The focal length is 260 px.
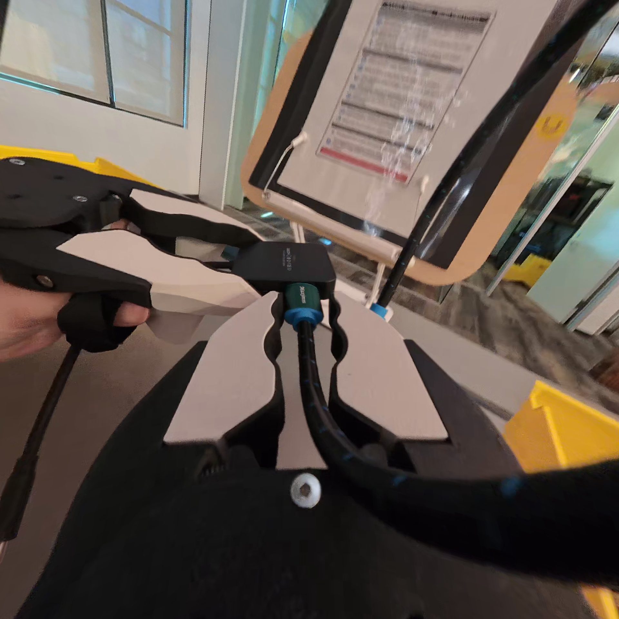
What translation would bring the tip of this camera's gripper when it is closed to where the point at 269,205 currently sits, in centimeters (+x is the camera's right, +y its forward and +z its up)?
(-5.3, 20.4, 13.3)

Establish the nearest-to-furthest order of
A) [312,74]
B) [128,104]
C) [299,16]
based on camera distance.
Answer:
[312,74], [128,104], [299,16]

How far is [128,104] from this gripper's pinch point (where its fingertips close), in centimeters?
337.0

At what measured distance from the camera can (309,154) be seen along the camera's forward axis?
337mm

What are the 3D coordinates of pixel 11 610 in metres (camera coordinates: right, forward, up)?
(-0.135, 0.118, -0.136)

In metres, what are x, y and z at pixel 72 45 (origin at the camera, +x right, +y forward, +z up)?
(-1.777, 1.944, 1.978)

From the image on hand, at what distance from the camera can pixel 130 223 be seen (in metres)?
0.17

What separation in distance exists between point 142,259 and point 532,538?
0.485 ft

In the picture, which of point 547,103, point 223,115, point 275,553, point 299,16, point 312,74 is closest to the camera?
point 275,553

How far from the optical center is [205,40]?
261.4cm

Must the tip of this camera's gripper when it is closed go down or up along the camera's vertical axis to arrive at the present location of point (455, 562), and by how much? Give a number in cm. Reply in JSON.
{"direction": "down", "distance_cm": 4.7}

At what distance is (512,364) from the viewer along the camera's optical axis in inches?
17.62

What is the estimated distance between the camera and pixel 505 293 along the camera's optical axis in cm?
377.6

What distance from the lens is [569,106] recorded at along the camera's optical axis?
24.7cm

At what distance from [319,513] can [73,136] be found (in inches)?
126.26

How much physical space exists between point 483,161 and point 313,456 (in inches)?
13.09

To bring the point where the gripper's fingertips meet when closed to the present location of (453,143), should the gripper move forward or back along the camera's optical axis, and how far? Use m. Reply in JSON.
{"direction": "forward", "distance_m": 0.134}

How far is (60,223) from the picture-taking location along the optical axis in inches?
4.96

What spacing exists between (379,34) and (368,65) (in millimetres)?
31

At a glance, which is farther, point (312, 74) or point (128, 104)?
point (128, 104)

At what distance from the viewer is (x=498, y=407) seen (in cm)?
34.1

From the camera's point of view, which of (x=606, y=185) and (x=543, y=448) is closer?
(x=543, y=448)

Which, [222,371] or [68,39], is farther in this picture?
[68,39]

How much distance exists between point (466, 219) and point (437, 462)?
0.952 feet

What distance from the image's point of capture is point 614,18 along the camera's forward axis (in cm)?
194.6

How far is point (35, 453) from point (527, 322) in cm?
381.3

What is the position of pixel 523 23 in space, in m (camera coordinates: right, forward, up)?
(0.206, 0.250, 0.275)
